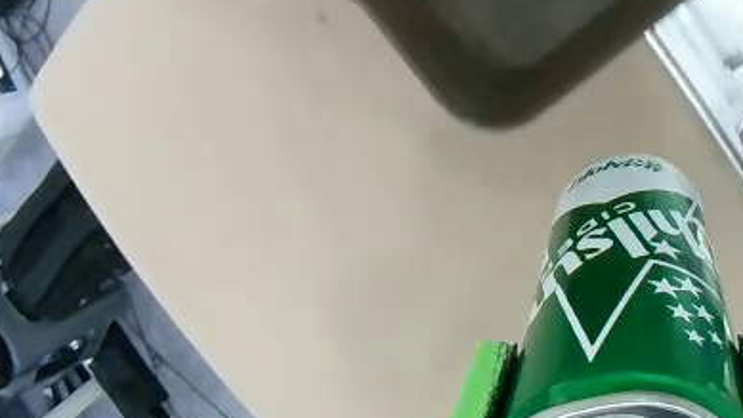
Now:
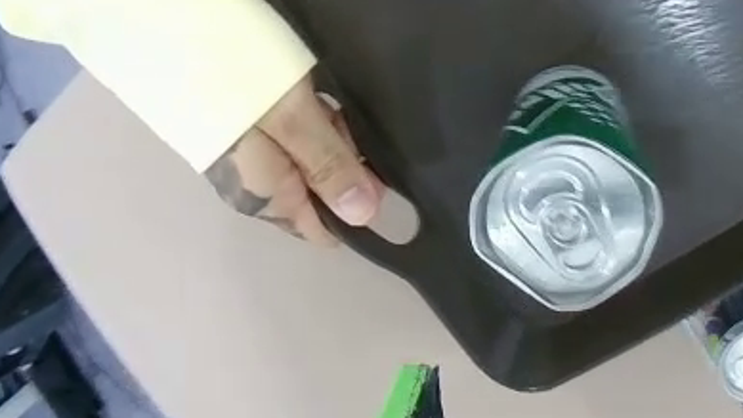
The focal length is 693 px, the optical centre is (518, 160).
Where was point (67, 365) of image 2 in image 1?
[129, 356]
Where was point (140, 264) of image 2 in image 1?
[162, 176]
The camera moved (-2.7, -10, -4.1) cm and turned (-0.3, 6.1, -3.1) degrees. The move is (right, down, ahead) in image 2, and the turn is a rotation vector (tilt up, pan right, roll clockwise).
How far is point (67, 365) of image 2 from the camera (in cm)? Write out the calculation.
Same point in image 1: (129, 356)
Lens distortion: too large to triangulate
Estimated depth ≈ 165.7 cm
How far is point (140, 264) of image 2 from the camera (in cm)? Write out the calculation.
Same point in image 1: (162, 176)
Lens distortion: too large to triangulate
Estimated depth ≈ 55.2 cm
